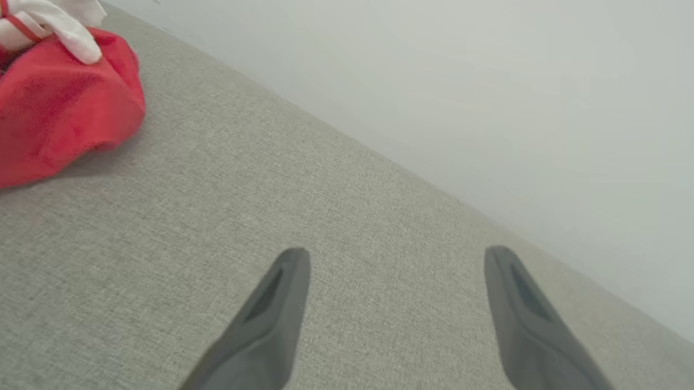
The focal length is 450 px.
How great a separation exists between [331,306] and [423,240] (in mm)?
124

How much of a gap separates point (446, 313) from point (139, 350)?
0.186m

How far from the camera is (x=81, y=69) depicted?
256mm

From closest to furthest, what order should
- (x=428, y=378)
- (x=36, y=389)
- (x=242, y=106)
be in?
(x=36, y=389)
(x=428, y=378)
(x=242, y=106)

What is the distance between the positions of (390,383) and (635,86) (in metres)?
0.509

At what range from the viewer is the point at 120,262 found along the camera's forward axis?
0.764ft

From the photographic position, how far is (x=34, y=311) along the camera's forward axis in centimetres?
20.1

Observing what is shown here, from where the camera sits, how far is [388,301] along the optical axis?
28.5cm

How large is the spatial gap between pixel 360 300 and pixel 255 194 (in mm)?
102

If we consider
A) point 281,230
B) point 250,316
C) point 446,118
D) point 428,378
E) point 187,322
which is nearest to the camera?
point 250,316

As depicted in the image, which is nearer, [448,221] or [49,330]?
[49,330]

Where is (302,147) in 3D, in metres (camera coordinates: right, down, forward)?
(-0.037, -0.040, 0.394)

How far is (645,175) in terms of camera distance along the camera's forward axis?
1.871 feet

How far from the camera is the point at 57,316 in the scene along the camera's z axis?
20.3 cm

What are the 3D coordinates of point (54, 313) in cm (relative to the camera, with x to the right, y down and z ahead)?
(-12.5, 5.1, 20.3)

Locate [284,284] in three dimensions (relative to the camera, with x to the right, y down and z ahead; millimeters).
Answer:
(-13, 19, 93)

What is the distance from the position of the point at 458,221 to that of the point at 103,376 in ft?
1.021

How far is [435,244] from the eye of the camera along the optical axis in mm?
361

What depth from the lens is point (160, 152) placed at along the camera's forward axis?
1.006 ft

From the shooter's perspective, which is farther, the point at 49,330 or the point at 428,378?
the point at 428,378

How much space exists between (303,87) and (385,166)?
0.261m

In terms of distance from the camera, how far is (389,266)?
31.3 cm

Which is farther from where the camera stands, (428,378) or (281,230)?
(281,230)
